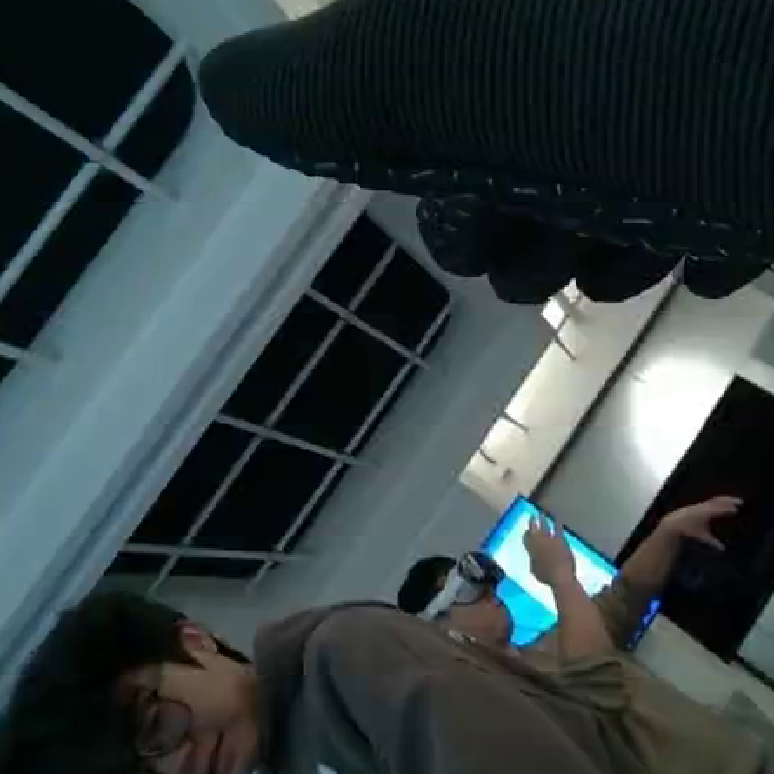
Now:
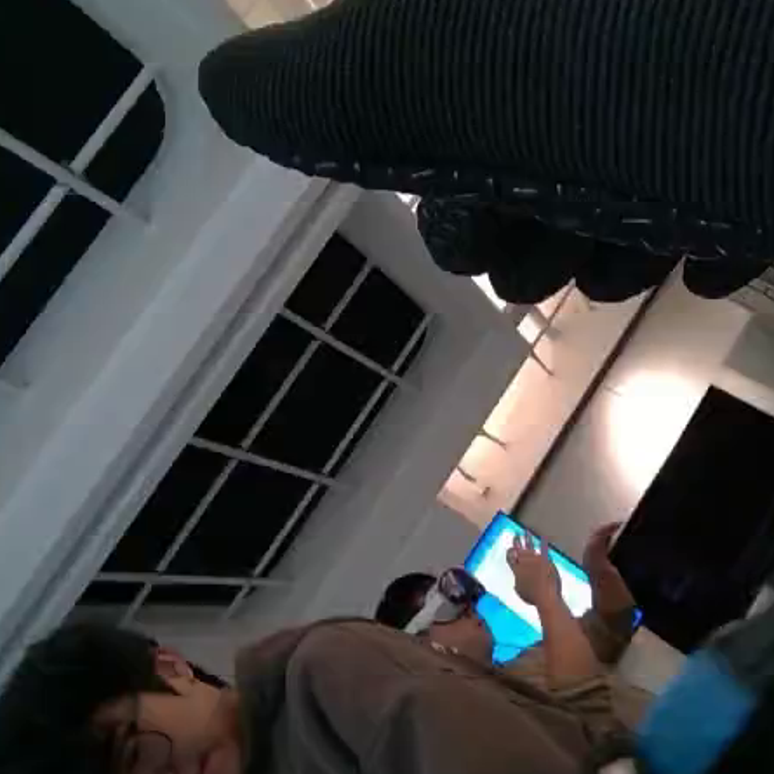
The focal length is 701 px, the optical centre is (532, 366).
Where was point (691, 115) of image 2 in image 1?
on the gripper
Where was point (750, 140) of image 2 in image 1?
on the gripper
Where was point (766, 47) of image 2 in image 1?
on the gripper
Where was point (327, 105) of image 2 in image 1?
on the gripper
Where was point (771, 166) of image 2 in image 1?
on the gripper
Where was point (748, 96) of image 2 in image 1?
on the gripper
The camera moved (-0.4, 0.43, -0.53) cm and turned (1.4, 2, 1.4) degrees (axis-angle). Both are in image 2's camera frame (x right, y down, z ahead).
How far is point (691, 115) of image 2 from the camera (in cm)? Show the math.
Same point in image 1: it moves with the camera, so can't triangulate
Estimated depth: about 6.3 cm
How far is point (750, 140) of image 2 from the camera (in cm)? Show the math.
Same point in image 1: it moves with the camera, so can't triangulate
Estimated depth: about 6.2 cm
